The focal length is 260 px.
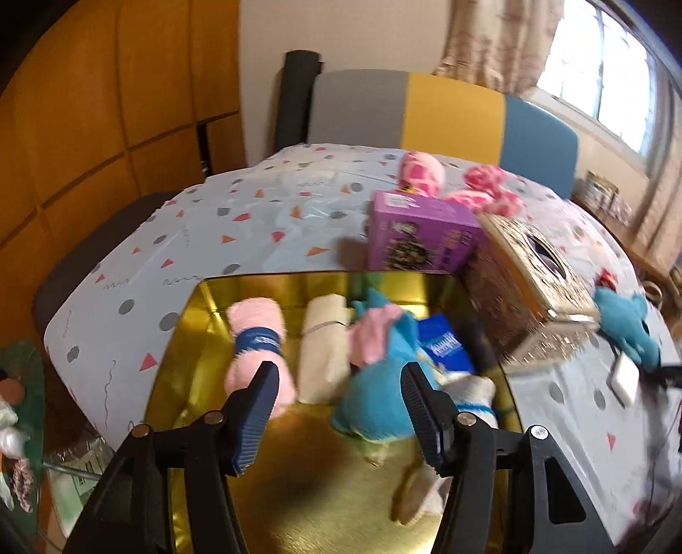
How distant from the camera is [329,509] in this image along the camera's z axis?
14.9cm

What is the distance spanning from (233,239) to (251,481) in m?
0.354

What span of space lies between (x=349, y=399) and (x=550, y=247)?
282 mm

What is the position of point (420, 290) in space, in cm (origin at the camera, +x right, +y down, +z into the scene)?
(9.0, -0.7, 27.8)

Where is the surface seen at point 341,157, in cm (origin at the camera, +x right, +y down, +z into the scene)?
(0.9, -40.0, 67.6)

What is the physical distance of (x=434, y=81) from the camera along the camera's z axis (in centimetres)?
67.1

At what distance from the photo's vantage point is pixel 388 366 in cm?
17.4

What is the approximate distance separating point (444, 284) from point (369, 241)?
0.327 feet

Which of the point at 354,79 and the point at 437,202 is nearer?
the point at 437,202

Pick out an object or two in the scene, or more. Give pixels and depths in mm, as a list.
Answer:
- pink cloth (371,336): 212 mm
- blue plush (379,396): 162 mm
- pink spotted plush (426,174): 328 mm
- cream roll (322,349): 218 mm
- purple box (417,238): 266 mm
- ornate gold box (528,289): 185 mm

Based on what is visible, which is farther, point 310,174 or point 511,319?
point 310,174

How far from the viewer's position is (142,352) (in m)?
0.240

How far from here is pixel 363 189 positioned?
0.532 metres

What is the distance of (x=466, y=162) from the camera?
71.0 cm

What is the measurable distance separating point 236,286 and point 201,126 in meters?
1.097

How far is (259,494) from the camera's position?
0.154 metres

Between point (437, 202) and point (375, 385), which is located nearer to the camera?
point (375, 385)

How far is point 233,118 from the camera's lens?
105.4 cm
